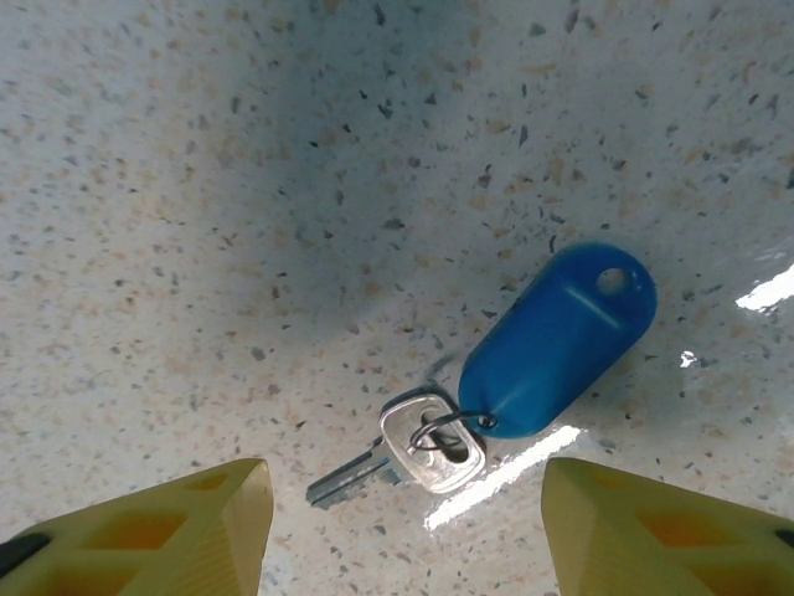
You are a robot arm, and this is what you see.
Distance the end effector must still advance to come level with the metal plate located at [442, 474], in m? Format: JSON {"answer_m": 0.018}
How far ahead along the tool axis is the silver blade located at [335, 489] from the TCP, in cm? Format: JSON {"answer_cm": 2.5}
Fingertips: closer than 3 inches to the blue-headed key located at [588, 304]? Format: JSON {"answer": true}
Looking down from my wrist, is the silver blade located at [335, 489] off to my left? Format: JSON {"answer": true}
